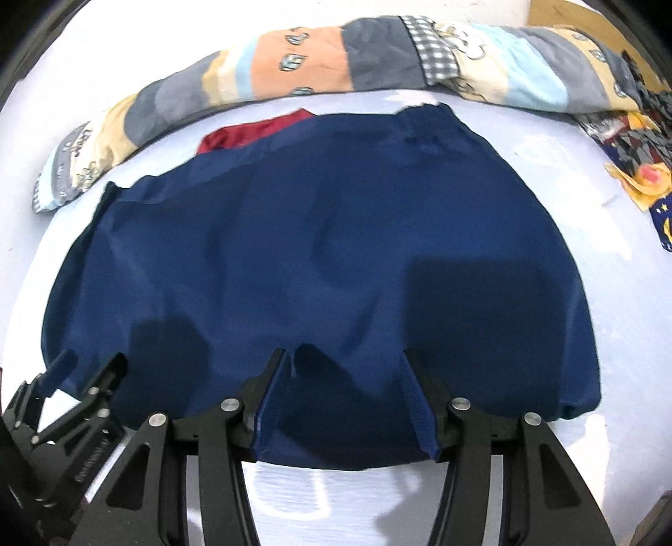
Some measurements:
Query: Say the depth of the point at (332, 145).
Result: Estimated at 19.2cm.
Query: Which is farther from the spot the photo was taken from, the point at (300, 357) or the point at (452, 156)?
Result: I'd go with the point at (452, 156).
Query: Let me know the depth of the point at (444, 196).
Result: That's 16.1cm.
